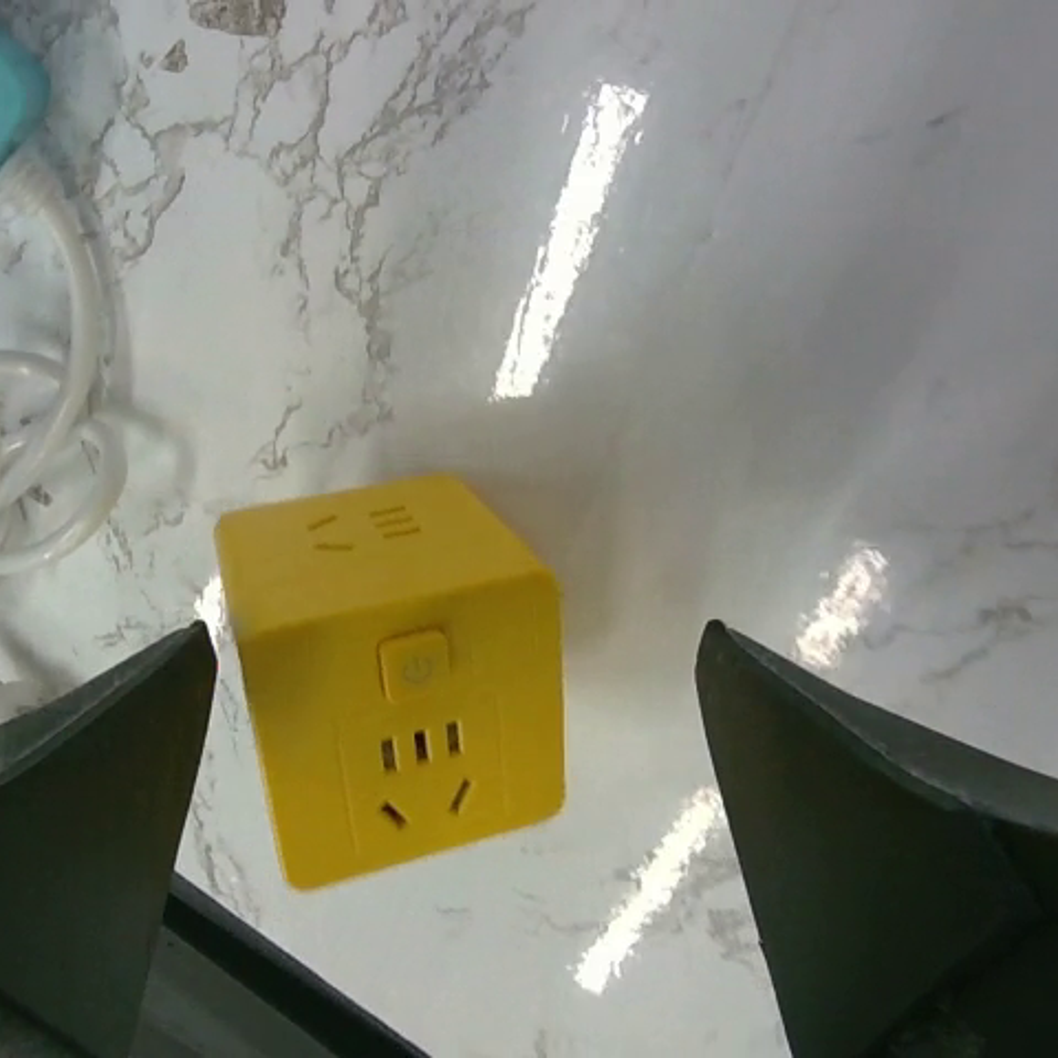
Please work out how wide the cube seen at (404, 673) is. Report lengths in cm. No need to be exact. Tell me briefly.
Answer:
The physical width of the cube seen at (404, 673) comes out to 6 centimeters.
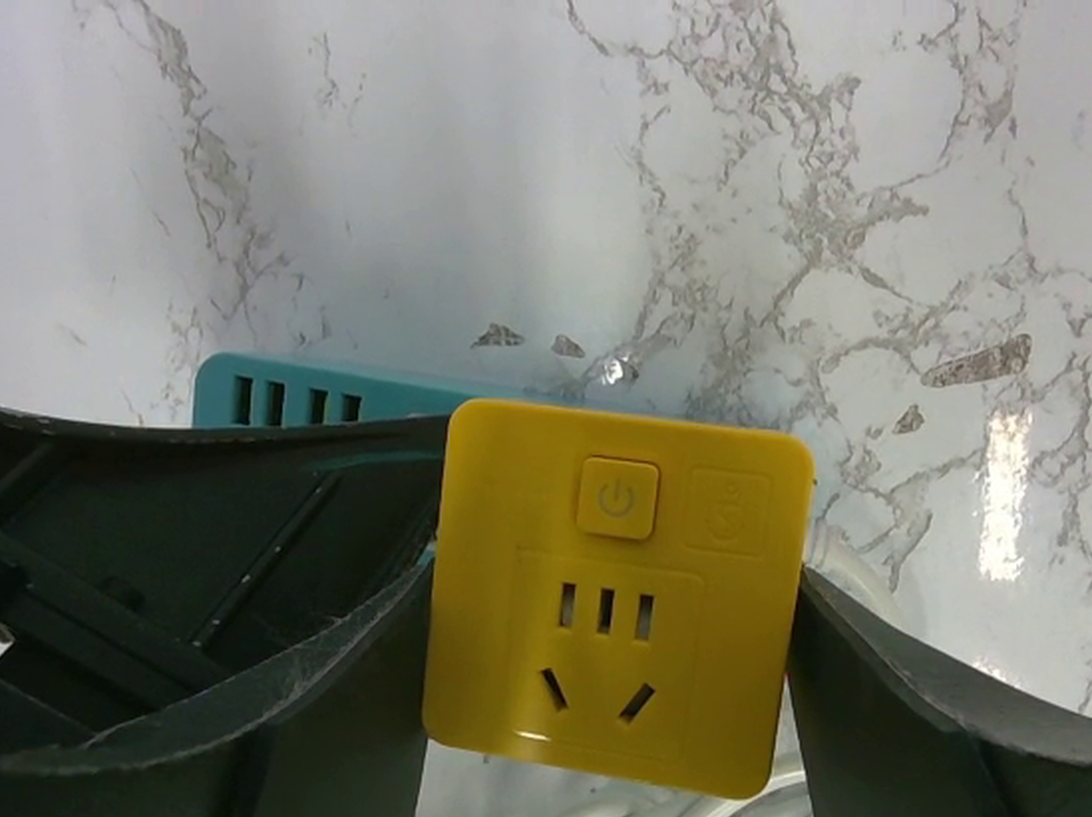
Please work out how wide the yellow plug adapter seen at (625, 497) is. Report lengths in cm. No need to be exact. Tell me briefly.
Answer:
The physical width of the yellow plug adapter seen at (625, 497) comes out to 6 centimeters.
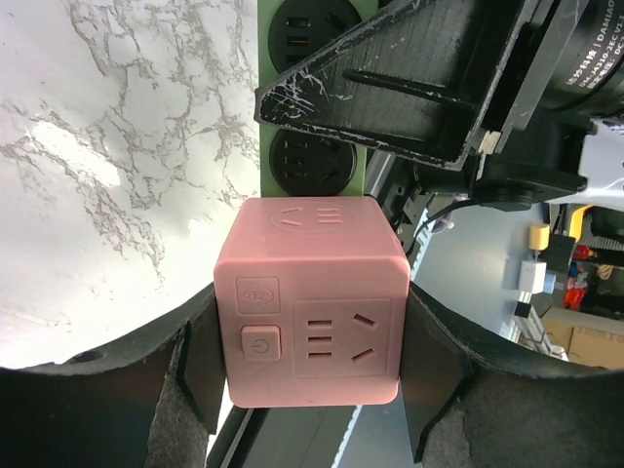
Please work out how wide the plug seen at (312, 297) is. Report lengths in cm. No need to be exact. Tell me briefly.
Answer:
The physical width of the plug seen at (312, 297) comes out to 6 centimeters.
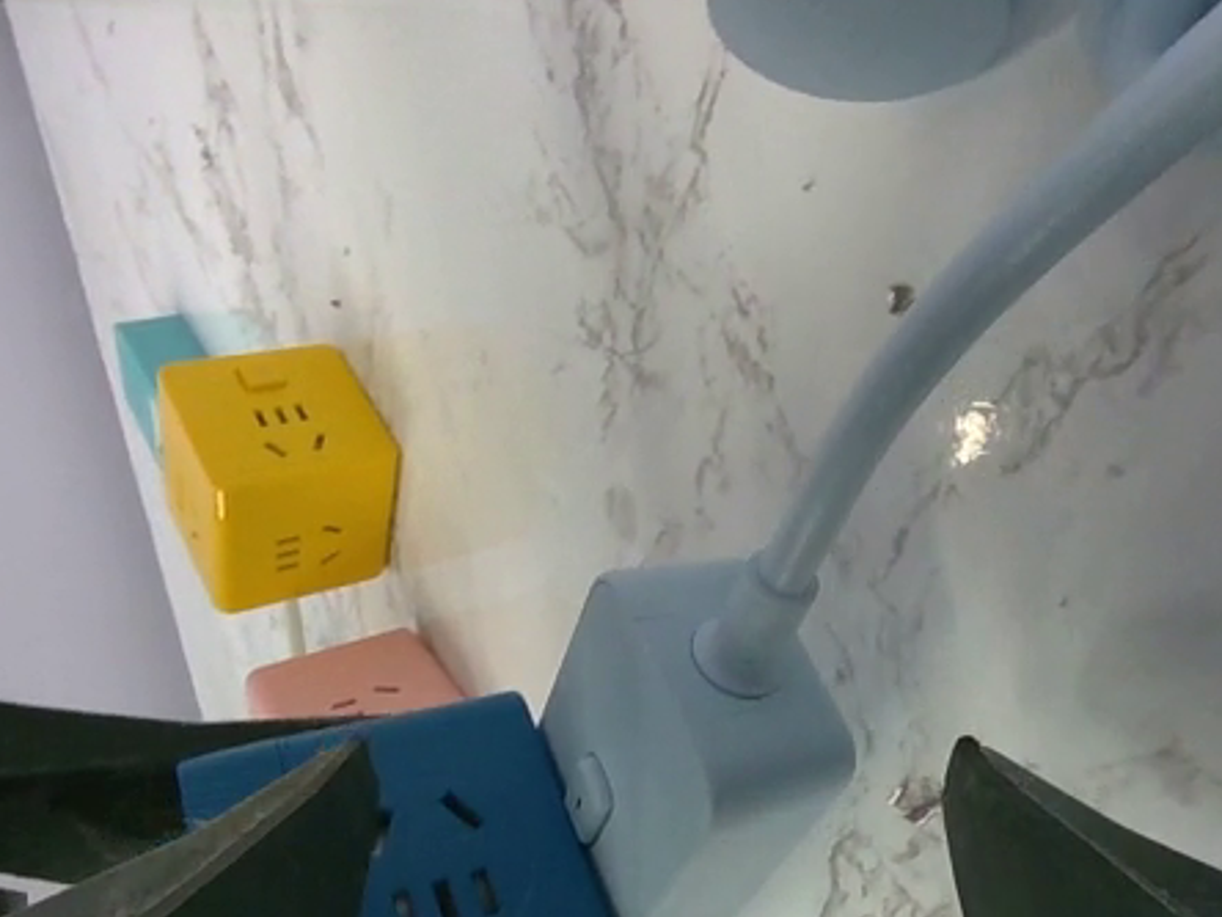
Please work out how wide the yellow cube seen at (284, 510) is. Report lengths in cm. No need to be exact. Tell me briefly.
Answer:
The physical width of the yellow cube seen at (284, 510) comes out to 8 centimeters.
